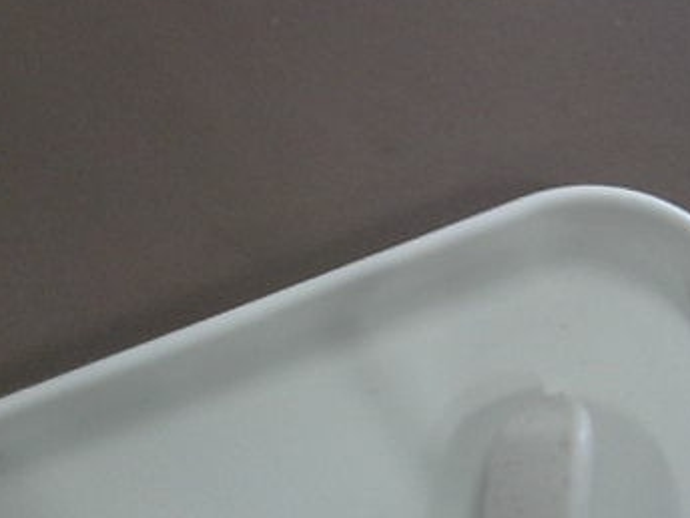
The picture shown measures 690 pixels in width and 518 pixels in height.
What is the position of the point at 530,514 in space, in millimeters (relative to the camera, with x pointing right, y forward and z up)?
(31, 155, -43)

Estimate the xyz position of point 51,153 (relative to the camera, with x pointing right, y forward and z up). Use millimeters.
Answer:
(-52, 175, 19)

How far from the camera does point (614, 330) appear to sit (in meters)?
0.17

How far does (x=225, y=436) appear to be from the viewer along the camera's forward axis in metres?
0.17

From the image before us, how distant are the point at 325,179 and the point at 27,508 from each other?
0.250 feet

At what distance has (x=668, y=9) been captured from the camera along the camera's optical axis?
17.4 centimetres

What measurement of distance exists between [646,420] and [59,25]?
0.424 feet

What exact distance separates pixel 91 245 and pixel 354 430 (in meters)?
0.06

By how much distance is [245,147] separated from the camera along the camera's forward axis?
17.4cm

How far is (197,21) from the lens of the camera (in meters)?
0.18

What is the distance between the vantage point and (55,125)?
0.17 meters

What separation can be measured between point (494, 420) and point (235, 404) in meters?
0.05

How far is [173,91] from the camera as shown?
175 mm

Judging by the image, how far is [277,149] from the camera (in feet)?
0.57

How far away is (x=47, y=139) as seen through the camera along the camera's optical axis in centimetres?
17.5

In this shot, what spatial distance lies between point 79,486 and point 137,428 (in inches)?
0.53

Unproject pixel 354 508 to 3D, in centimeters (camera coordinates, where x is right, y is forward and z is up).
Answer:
(0.2, 16.6, -4.4)

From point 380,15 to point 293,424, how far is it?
77 mm
